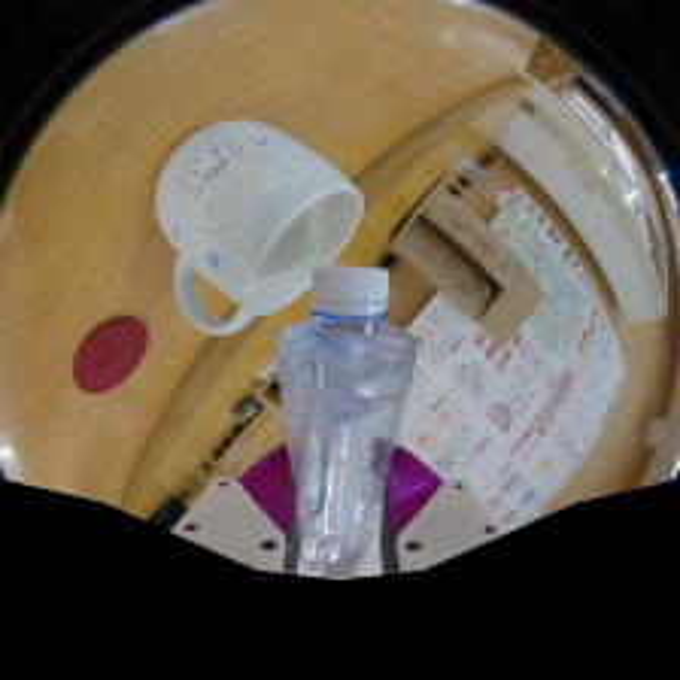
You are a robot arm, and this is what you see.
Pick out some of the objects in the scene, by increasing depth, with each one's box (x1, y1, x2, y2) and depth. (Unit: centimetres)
white mug: [155, 121, 364, 337]; 8.0 cm
brown cardboard box: [392, 176, 543, 346]; 62.5 cm
printed paper sheet: [398, 188, 625, 531]; 77.2 cm

